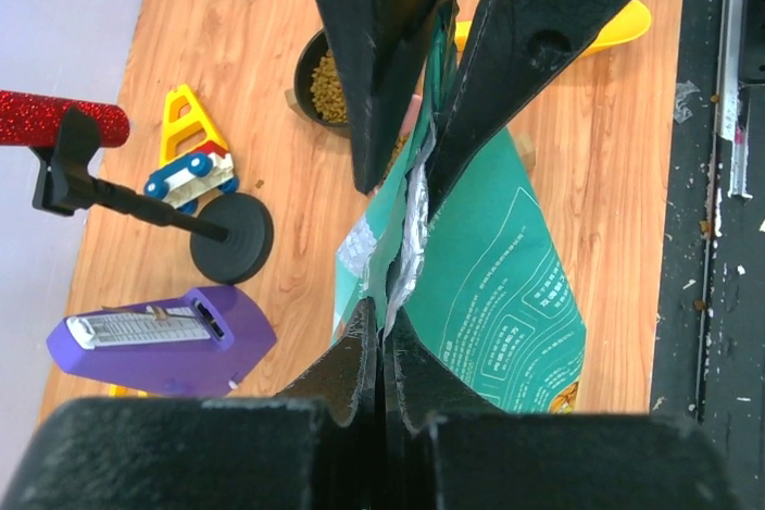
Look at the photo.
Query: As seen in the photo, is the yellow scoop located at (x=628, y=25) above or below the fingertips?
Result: Above
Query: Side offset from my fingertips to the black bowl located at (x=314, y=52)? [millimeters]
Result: Left 79 millimeters
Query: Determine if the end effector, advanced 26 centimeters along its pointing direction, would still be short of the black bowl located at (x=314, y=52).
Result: Yes
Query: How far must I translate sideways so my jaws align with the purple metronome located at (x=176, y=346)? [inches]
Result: Left 7.4 inches
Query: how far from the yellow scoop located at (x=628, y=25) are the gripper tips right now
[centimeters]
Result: Approx. 40.0 centimeters
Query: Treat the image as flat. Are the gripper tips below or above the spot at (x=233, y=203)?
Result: Below
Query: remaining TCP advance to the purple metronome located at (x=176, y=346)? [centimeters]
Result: Approx. 12.0 centimeters
